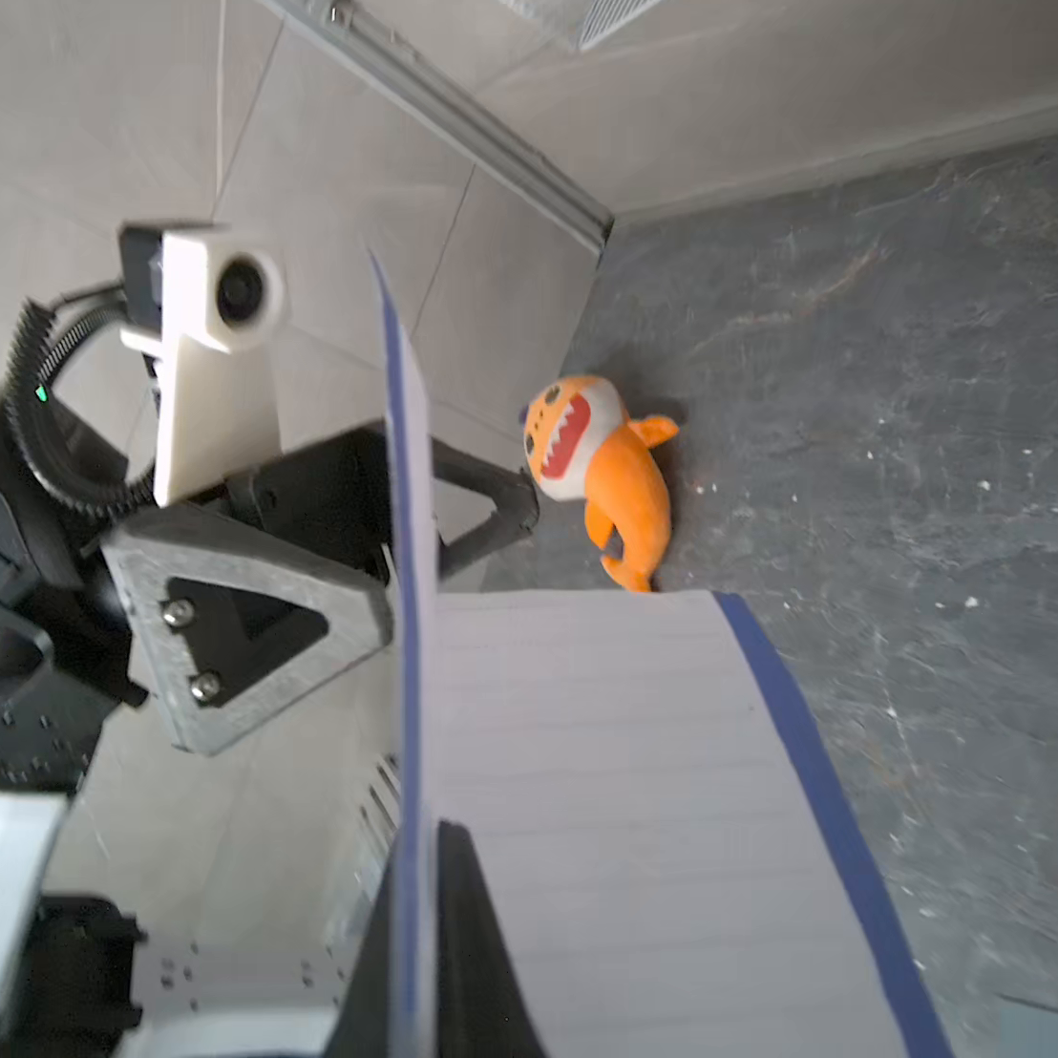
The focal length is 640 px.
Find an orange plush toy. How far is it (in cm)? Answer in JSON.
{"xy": [587, 447], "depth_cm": 59.8}
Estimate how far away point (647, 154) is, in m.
0.672
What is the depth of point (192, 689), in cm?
17.0
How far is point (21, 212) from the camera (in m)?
0.573
